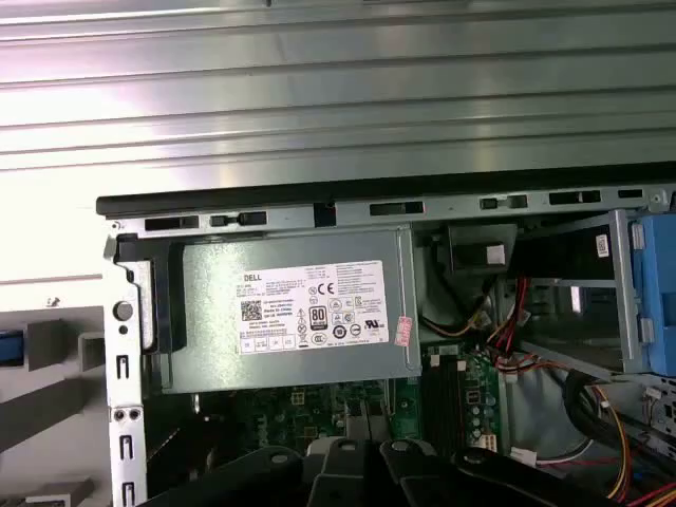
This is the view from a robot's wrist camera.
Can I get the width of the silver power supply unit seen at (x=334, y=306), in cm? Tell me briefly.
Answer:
About 7.6cm.
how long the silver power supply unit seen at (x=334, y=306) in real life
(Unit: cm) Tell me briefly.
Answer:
I make the silver power supply unit seen at (x=334, y=306) about 11.8cm.
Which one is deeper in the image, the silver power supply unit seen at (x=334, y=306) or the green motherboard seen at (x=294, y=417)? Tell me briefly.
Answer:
Farther: the green motherboard
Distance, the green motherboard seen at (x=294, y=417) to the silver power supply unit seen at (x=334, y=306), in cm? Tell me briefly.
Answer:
I'd say 17.4cm.
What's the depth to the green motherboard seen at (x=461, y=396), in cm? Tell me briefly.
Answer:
Roughly 34.9cm from the viewpoint.
